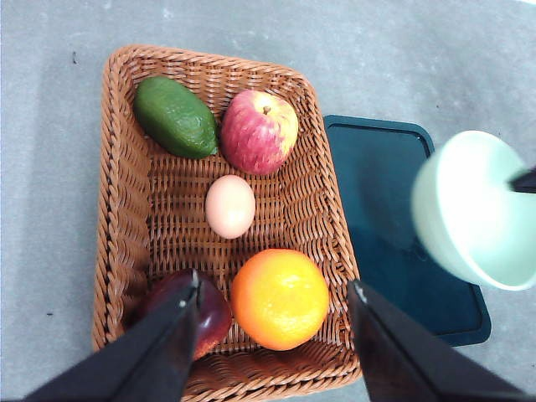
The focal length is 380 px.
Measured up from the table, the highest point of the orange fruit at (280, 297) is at 2.9 in.
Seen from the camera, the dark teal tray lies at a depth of 18.1 in.
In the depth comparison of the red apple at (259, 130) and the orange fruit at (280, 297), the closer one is the orange fruit.
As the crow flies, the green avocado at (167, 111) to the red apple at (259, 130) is 3.1 in.
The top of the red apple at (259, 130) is 3.3 in above the table.
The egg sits 12.7 in from the camera.
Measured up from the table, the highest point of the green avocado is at 2.7 in.
